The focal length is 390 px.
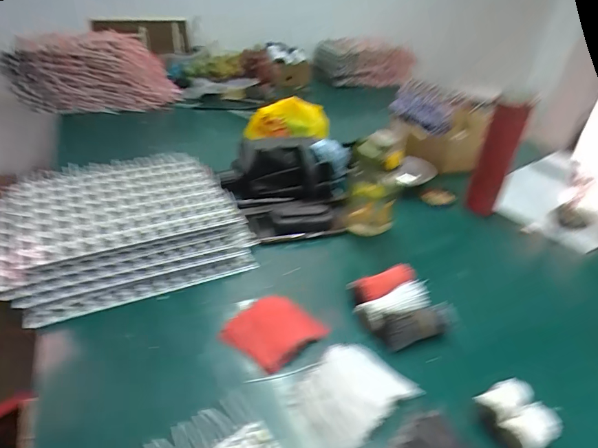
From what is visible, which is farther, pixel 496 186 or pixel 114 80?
pixel 114 80

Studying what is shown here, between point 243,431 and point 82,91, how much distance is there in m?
0.997

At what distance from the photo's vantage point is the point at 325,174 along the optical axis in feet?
2.486

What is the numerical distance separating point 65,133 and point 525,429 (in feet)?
3.942

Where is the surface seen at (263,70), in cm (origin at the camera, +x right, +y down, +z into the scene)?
(-10.9, -46.9, 118.8)

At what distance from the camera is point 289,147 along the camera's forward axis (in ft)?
2.494

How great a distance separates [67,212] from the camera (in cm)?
56.9

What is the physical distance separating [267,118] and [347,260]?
469 mm

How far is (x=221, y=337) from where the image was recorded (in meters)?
0.479

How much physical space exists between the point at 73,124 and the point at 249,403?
975 mm

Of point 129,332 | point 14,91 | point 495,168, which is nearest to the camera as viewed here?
point 129,332

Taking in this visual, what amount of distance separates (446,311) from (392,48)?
3.640ft

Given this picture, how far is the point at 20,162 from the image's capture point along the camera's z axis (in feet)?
3.699

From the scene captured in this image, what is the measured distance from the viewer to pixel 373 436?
0.376m

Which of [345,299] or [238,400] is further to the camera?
[345,299]

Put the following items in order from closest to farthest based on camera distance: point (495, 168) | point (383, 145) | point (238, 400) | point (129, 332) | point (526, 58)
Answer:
point (238, 400) < point (129, 332) < point (383, 145) < point (495, 168) < point (526, 58)

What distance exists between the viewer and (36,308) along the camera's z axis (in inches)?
18.52

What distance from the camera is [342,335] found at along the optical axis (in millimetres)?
492

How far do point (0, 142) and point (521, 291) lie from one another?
52.35 inches

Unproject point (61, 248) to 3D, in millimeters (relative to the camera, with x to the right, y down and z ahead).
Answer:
(-303, 31, 496)

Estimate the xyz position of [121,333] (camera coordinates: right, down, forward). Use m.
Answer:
(-0.217, 0.134, 0.476)

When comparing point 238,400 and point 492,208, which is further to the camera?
point 492,208

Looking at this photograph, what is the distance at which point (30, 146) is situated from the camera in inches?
43.32
